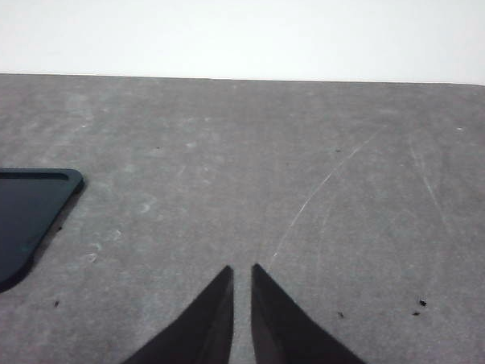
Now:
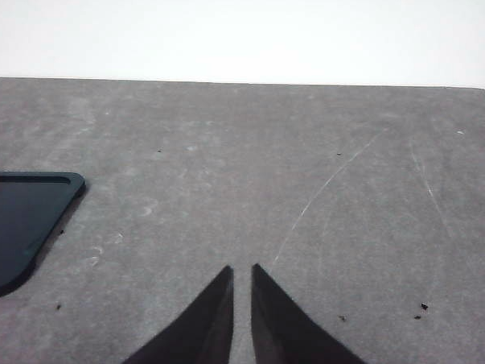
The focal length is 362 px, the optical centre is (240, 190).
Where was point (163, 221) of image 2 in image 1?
[162, 217]
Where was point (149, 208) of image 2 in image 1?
[147, 204]
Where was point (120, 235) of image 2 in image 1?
[118, 232]
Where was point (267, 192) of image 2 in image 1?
[266, 189]
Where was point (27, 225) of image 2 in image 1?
[25, 222]
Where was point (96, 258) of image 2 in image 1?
[95, 255]
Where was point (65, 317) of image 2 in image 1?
[63, 314]
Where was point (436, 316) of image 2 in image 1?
[434, 313]
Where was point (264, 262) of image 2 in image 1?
[262, 259]
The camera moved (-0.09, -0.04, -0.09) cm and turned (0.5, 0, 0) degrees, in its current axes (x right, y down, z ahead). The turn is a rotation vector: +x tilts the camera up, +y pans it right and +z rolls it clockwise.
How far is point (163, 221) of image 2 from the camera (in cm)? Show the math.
In image 1: (162, 217)
Lens distortion: small
Corrected for the turn = (162, 217) rotated by (-0.5, 0, 0) degrees = (162, 220)
Disparity in x = 162 − 163 = -1 px, too small to triangulate
Estimated depth ≈ 33.5 cm
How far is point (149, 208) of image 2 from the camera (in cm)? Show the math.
In image 1: (147, 204)
Lens distortion: small
Corrected for the turn = (147, 204) rotated by (-0.5, 0, 0) degrees = (147, 207)
Disparity in x = 147 − 149 = -2 px, too small to triangulate
Estimated depth ≈ 35.1 cm
